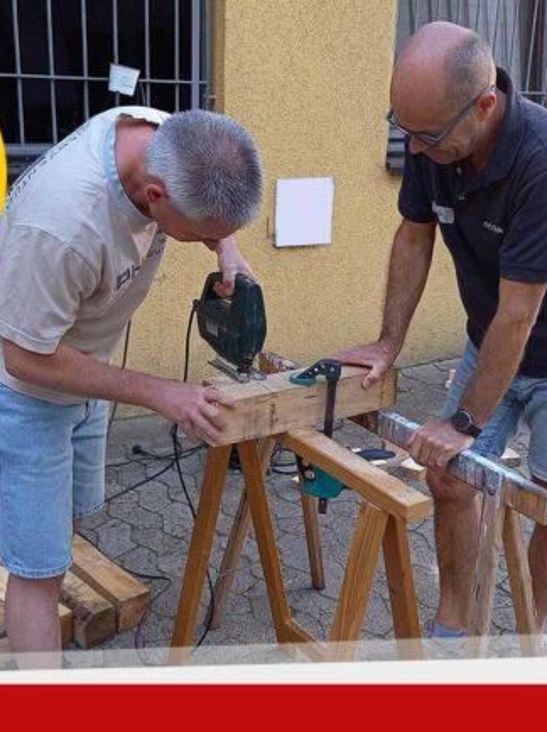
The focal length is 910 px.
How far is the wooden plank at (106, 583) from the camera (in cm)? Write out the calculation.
Endpoints: (74, 535), (141, 620)
Actual size ≈ 38.3 cm
Size in pixels = √((141 − 74)² + (620 − 535)²) = 108 px
Depth = focal length × actual size / size in pixels = 910 × 38.3 / 108 = 322.7 cm
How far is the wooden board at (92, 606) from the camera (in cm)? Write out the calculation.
Endpoints: (73, 573), (94, 646)
Actual size ≈ 26.2 cm
Size in pixels = √((94 − 73)² + (646 − 573)²) = 76 px
Depth = focal length × actual size / size in pixels = 910 × 26.2 / 76 = 313.7 cm
